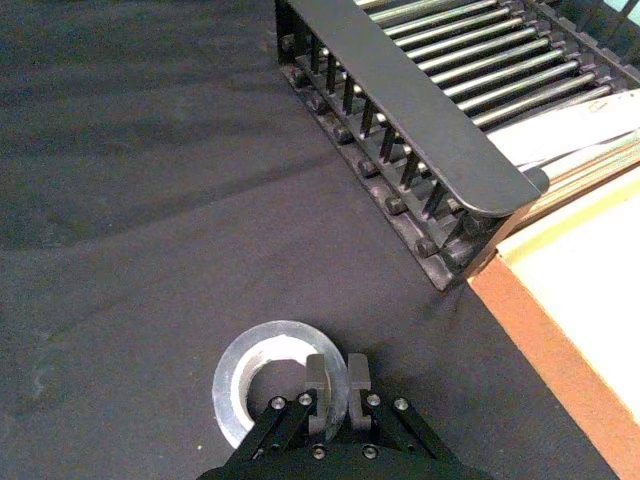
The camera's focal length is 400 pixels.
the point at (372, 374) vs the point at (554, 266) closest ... The point at (372, 374)
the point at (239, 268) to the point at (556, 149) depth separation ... 4.2 centimetres
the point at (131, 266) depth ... 22.2 centimetres
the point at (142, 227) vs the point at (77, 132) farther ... The point at (77, 132)
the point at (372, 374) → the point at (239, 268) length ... 9.2 centimetres
